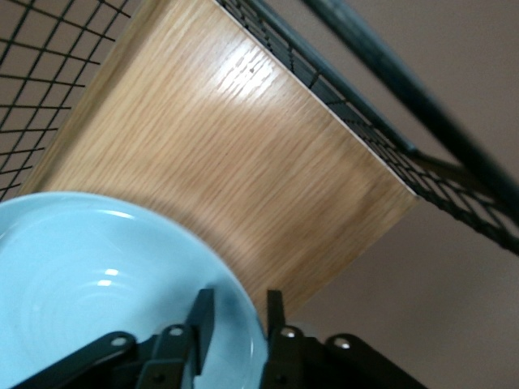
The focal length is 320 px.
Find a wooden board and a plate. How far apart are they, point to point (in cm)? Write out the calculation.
Wooden board: at (191, 127), depth ≈ 14.9 cm
Plate: at (94, 265), depth ≈ 16.5 cm
Difference across the image ≈ 8.8 cm
Depth difference = 16.5 − 14.9 = 1.6 cm
Distance = √(difference across the image² + depth difference²) = √(8.8² + 1.6²) = 8.9 cm
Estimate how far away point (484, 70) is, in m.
0.274
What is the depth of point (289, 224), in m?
0.156
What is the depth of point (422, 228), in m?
0.315
